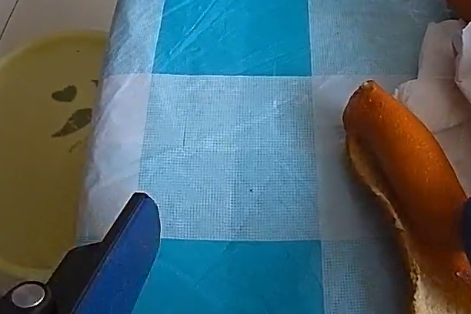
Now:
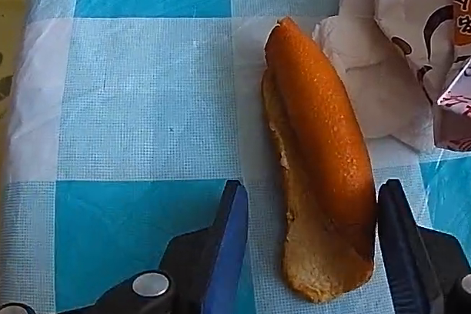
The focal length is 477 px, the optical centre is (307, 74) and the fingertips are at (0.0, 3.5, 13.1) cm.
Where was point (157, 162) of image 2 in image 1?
[238, 221]
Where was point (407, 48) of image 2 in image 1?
out of view
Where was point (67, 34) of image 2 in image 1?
[145, 90]
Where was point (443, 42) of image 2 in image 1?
out of view
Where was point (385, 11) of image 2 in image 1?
[466, 72]
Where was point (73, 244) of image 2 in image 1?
[153, 302]
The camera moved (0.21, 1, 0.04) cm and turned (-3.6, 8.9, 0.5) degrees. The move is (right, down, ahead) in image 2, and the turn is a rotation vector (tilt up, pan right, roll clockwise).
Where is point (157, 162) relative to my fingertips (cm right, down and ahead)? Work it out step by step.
Match in image 1: (238, 221)
Lens distortion: too large to triangulate
Estimated depth ~ 13.2 cm
Right of the camera ~ -4.4 cm
Down from the camera ~ 2.5 cm
From the fingertips = (right, down, depth) - fingertips = (-4.4, 2.5, 13.2) - (0.0, 3.5, 13.1) = (-4.4, -1.0, 0.1) cm
Is that point where the fingertips would close? maybe
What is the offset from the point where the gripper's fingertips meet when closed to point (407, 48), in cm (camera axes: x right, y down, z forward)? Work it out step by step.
Match in image 1: out of view, so can't triangulate
Estimated depth ~ 14.6 cm
Right of the camera = (x - centre x) * depth / focal length = (407 - 307) * 14.6 / 477 = 3.1 cm
Down from the camera = (y - centre y) * depth / focal length = (48 - 74) * 14.6 / 477 = -0.8 cm
From the fingertips = (right, down, depth) - fingertips = (3.1, -0.8, 14.6) - (0.0, 3.5, 13.1) = (3.1, -4.3, 1.5) cm
Is that point where the fingertips would close? no
